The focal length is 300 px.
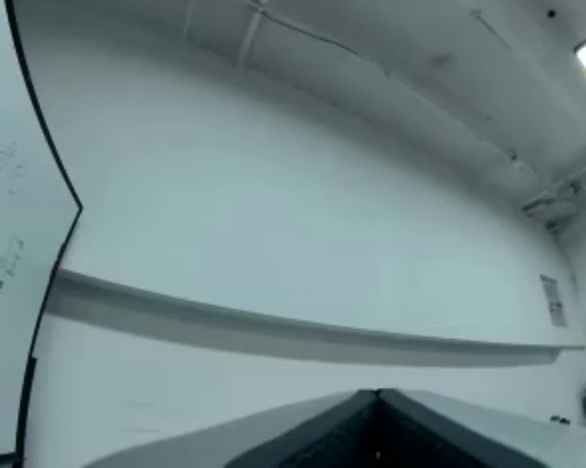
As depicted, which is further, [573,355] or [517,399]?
[573,355]

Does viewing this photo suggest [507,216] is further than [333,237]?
Yes

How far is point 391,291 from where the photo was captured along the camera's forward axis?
5.095 feet

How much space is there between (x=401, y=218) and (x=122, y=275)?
156.0cm

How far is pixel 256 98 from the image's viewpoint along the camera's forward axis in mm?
1818

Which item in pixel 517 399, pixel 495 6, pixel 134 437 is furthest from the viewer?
pixel 517 399

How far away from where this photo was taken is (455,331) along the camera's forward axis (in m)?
1.594

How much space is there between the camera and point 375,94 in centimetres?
199.3

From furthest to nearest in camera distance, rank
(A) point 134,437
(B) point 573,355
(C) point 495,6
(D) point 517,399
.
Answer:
1. (B) point 573,355
2. (D) point 517,399
3. (C) point 495,6
4. (A) point 134,437

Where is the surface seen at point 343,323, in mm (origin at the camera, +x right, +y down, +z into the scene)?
(229, 425, 1367)

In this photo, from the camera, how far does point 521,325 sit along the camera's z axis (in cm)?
186.4

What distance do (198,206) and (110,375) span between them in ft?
2.571

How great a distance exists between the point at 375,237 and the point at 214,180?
92.8 cm

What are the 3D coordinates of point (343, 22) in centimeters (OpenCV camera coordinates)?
(28.0, -141.8, 174.9)

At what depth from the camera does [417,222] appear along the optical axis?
1.901 meters

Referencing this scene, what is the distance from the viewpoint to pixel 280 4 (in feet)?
5.482

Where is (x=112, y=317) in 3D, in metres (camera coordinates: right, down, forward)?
(-0.746, 0.334, 1.172)

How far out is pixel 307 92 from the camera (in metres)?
2.055

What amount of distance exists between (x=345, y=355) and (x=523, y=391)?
169.1cm

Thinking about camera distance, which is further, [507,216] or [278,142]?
[507,216]

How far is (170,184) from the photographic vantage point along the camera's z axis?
136.0cm

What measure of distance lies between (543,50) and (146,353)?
299.9cm

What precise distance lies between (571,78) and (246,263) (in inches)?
106.87
